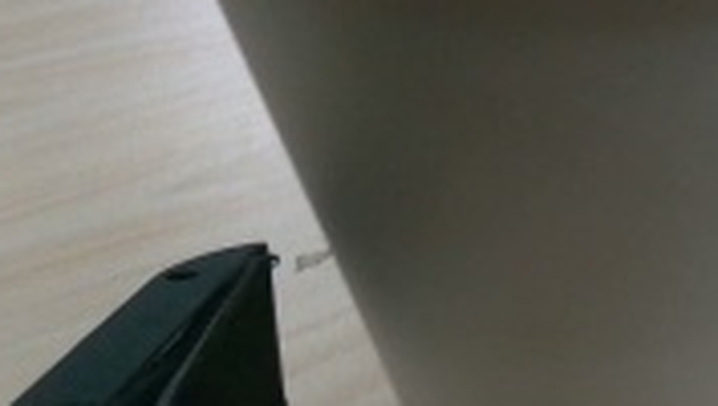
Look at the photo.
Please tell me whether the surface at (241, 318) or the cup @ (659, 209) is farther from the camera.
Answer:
The surface at (241, 318).
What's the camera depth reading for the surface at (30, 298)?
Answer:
19.1 centimeters.
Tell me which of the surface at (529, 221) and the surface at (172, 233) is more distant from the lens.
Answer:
The surface at (172, 233).
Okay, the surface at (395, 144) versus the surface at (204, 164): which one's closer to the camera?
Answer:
The surface at (395, 144).
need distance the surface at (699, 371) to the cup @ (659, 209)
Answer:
2.4 centimeters.
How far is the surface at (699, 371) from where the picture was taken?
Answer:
7.3 centimeters.
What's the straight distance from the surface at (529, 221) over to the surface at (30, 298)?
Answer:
15.1 centimeters.
